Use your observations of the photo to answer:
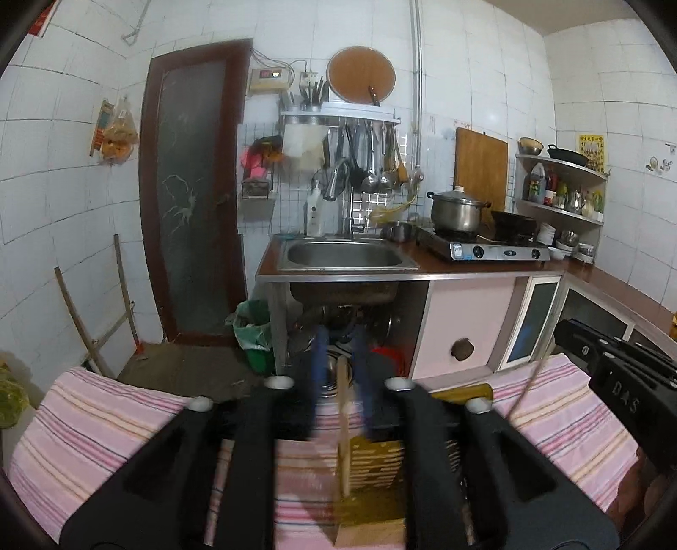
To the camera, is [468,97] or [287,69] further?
[468,97]

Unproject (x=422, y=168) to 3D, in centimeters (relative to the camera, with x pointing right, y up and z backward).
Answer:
(47.3, 56.8, -133.8)

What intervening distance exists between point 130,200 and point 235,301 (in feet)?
3.019

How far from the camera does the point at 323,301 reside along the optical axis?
0.989 metres

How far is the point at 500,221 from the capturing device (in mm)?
1191

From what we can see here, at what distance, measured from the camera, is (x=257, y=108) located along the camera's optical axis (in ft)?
3.641

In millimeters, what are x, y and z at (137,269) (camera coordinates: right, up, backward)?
(-1274, -1, -1299)

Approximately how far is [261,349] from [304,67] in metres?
1.418

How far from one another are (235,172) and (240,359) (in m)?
1.071

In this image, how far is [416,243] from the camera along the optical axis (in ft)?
4.246

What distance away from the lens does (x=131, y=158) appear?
1.065 m

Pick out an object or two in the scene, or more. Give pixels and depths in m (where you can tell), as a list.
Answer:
- pink striped cloth (106, 423)
- pot (457, 212): 1.031 m
- green bin (254, 334): 1.096 m
- dark door (191, 191): 1.224 m
- wooden chopstick (344, 423)
- yellow slatted utensil holder (377, 461): 0.187 m

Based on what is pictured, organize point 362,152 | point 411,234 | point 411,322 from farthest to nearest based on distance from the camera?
point 411,234, point 362,152, point 411,322

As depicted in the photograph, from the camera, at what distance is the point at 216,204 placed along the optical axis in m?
1.269

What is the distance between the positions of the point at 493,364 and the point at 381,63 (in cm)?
179.1

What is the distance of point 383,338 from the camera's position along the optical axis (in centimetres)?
134.0

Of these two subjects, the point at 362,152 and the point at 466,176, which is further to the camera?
the point at 466,176

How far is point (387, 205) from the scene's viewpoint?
134.9cm
